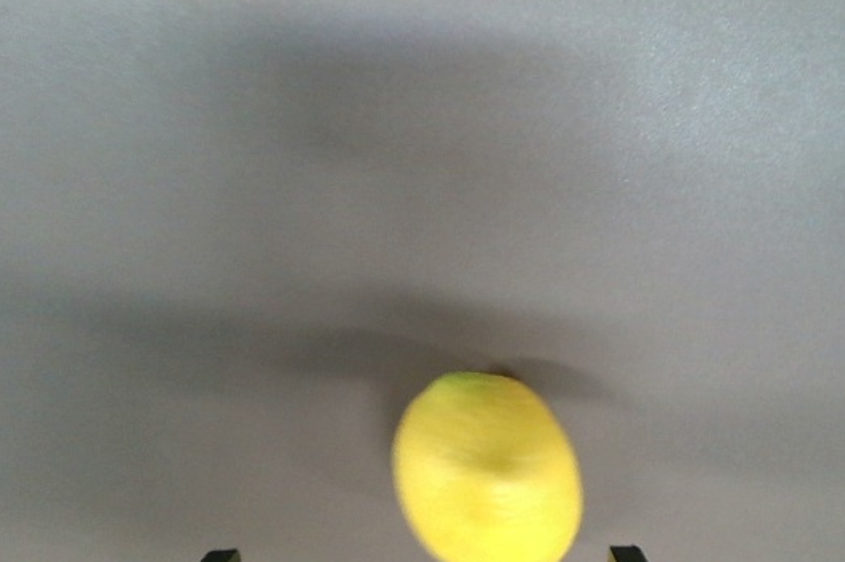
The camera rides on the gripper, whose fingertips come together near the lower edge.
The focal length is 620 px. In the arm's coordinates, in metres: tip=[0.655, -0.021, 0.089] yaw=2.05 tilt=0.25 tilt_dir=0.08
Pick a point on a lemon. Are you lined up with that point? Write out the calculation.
Lemon: pixel (489, 477)
Where the gripper would land: (442, 489)
Offset right in the picture: about 0.015 m
Offset up in the picture: about 0.006 m
Picture right, in the arm's axes = (cos(yaw), sin(yaw)) = (cos(2.05), sin(2.05)) = (-0.461, 0.887)
Picture up, in the arm's axes = (-sin(yaw), cos(yaw)) = (-0.887, -0.461)
Move = offset right * picture right + offset up * picture up = 0.015 * (-0.461, 0.887) + 0.006 * (-0.887, -0.461) = (-0.012, 0.011) m
Target = tip + move = (0.655, -0.021) + (-0.012, 0.011) = (0.643, -0.010) m
Distance to move = sqrt((-0.012)^2 + 0.011^2) = 0.016 m
Lined up (within 0.02 m)? 0.016 < 0.02, so yes
